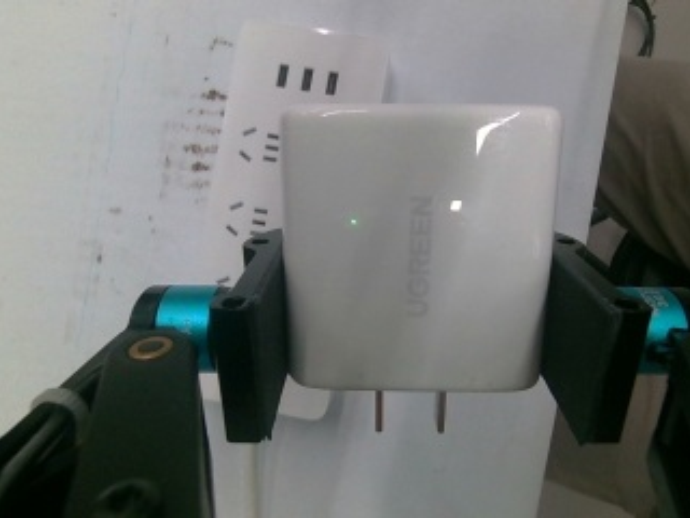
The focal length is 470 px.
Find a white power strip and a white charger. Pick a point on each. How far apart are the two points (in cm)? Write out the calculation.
White power strip: pixel (298, 65), depth ≈ 25.6 cm
White charger: pixel (421, 182), depth ≈ 8.3 cm
Difference across the image ≈ 10.3 cm
Depth difference = 25.6 − 8.3 = 17.3 cm
Straight-line distance = √(difference across the image² + depth difference²) = √(10.3² + 17.3²) = 20.1 cm
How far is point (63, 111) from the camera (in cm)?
29.5
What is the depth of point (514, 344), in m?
0.088
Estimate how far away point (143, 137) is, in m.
0.291
